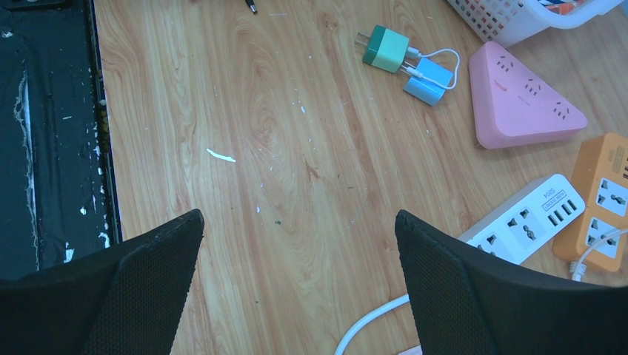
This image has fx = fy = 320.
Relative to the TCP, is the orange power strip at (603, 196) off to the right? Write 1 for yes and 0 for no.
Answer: 1
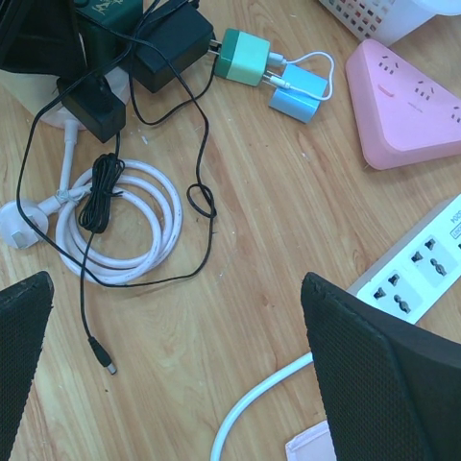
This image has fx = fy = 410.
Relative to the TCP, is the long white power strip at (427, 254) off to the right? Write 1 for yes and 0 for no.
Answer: 1
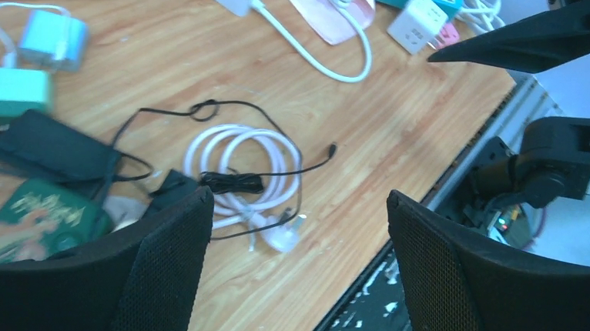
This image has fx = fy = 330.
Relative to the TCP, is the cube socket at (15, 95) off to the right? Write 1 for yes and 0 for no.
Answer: 0
